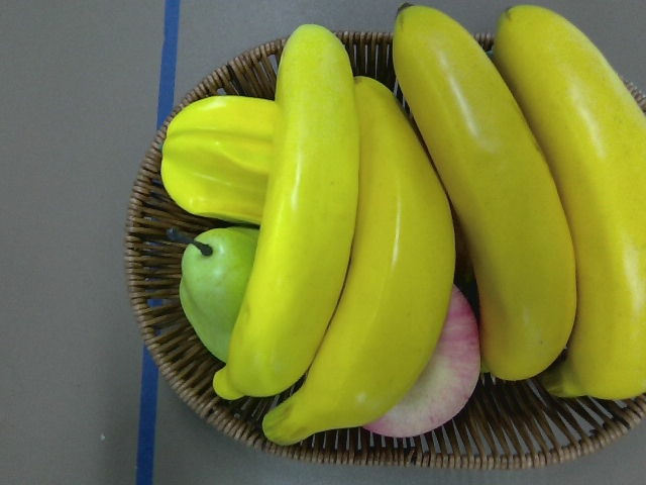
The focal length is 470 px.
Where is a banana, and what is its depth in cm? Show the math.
Position in the image: (488, 157)
Opposite edges: (449, 197), (547, 167)
Size in the image = √((547 − 449)² + (197 − 167)²) = 102 px
Real size ≈ 3.9 cm
Distance from the camera = focal length × real size / size in the image = 470 × 3.9 / 102 = 18.0 cm
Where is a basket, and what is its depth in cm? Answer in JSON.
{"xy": [512, 424], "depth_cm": 23.6}
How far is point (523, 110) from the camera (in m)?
0.20
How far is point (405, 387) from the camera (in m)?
0.18
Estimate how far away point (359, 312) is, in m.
0.17
